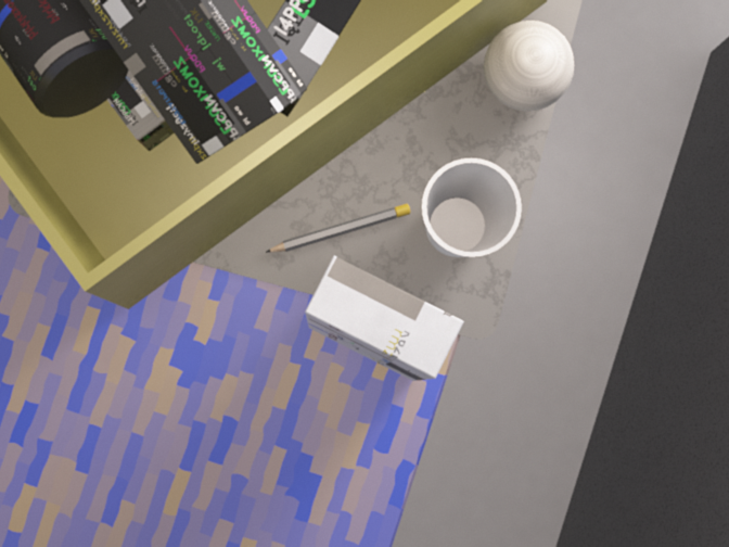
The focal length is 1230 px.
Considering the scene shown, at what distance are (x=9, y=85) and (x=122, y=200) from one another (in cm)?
12.5

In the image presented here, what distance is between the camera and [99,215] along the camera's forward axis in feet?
3.047

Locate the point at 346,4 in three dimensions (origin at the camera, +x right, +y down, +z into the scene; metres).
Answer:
(-0.012, -0.181, 0.830)

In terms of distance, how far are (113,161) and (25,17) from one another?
155 mm

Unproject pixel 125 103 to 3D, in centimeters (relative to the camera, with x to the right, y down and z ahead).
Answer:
(-17.4, -12.3, 88.8)

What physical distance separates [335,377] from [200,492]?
13.3cm

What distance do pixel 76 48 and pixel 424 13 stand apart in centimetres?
28.6

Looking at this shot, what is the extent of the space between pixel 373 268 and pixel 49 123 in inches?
10.69

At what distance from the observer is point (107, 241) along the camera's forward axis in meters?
0.927

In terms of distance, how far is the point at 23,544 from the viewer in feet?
2.978

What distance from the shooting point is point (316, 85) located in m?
0.944

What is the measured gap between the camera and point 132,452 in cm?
91.7

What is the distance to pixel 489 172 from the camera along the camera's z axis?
2.812 ft

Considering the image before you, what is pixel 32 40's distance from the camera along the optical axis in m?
0.802

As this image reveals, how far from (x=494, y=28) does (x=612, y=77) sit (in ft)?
3.314

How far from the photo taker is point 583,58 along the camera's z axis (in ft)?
6.138

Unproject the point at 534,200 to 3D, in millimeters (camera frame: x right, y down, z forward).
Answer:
(254, -110, 1848)

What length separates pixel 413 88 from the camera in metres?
0.903
